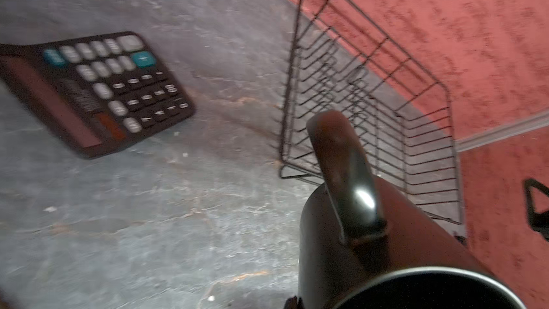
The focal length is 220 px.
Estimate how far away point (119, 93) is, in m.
0.252
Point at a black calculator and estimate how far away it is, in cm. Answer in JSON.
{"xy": [98, 87], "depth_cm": 24.1}
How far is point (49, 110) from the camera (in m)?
0.208
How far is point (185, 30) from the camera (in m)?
0.333
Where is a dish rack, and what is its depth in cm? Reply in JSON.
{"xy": [353, 72], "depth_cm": 55.2}
